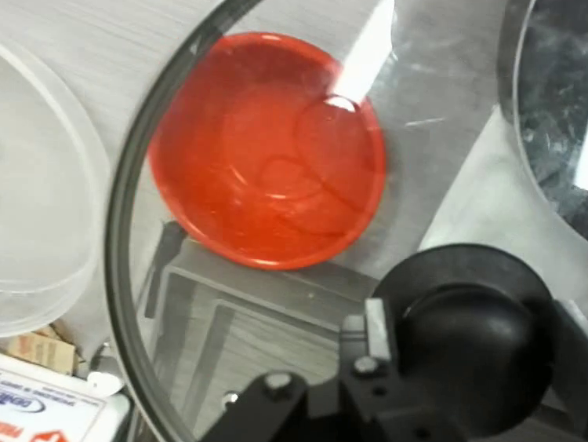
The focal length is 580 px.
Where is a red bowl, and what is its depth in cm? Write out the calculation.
Position in the image: (268, 148)
Edges: (213, 250), (336, 62)
Span in pixels = √((336 - 213)² + (250 - 62)²) = 225 px
Actual span ≈ 15.7 cm
Depth = focal length × actual span / span in pixels = 580 × 15.7 / 225 = 40.5 cm
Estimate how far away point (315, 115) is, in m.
0.412
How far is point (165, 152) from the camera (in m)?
0.398
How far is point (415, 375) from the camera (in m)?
0.157
